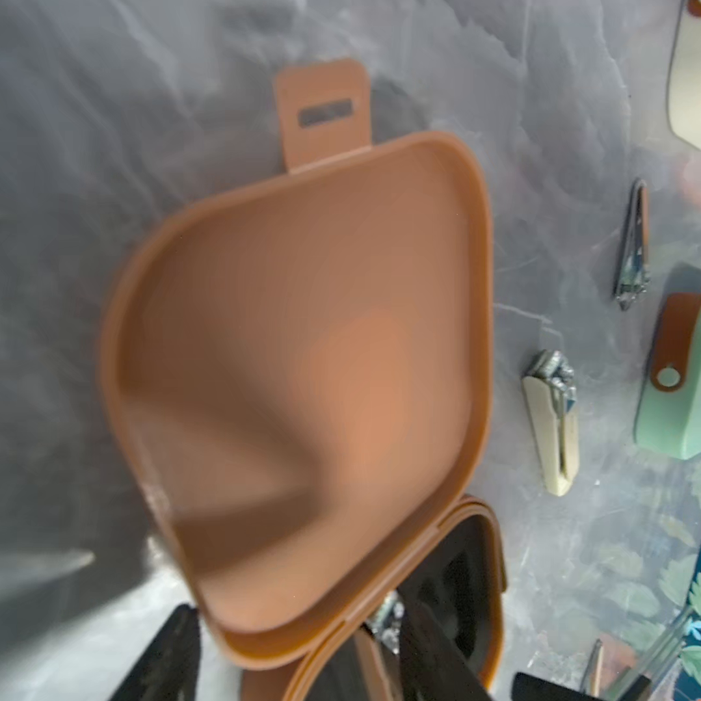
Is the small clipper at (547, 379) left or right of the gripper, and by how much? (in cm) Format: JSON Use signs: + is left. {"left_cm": -10.5}
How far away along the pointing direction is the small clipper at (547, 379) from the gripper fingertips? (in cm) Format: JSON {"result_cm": 10.7}
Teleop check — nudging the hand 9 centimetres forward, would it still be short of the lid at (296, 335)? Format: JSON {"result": false}
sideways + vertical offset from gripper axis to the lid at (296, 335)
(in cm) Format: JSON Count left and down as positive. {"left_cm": 0.3, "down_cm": -4.8}
